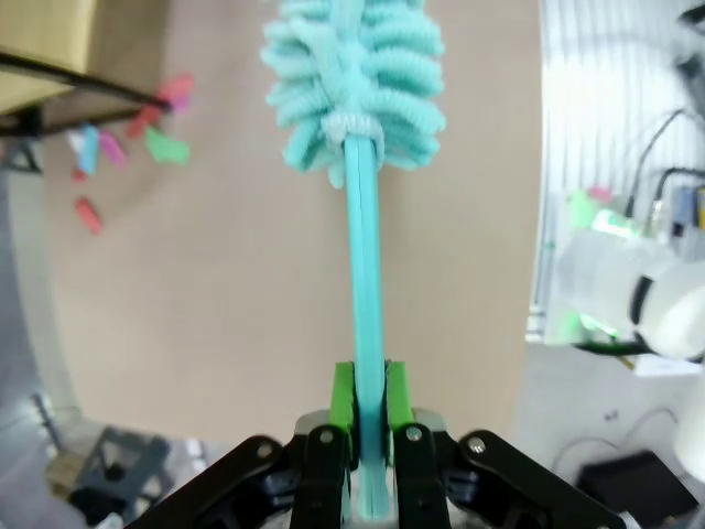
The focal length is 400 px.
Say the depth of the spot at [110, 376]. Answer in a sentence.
I'd estimate 447 mm.
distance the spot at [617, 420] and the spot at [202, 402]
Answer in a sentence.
It comes to 1781 mm.
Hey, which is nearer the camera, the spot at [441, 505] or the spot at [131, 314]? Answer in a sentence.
The spot at [441, 505] is closer.
